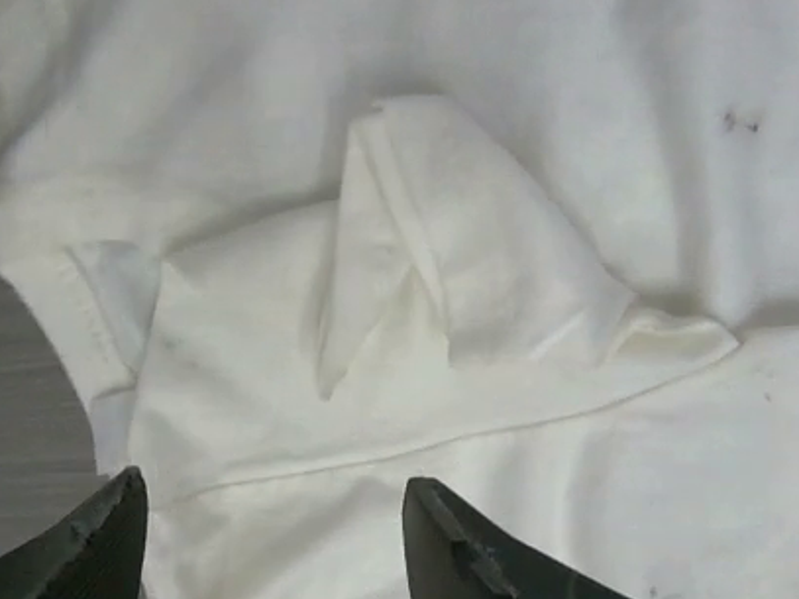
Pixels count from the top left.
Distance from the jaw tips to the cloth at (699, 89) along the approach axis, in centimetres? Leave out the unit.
12

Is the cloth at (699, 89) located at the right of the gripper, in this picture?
Yes.

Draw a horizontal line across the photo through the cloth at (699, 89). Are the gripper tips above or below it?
Below.

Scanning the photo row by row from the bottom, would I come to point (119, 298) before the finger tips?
No.

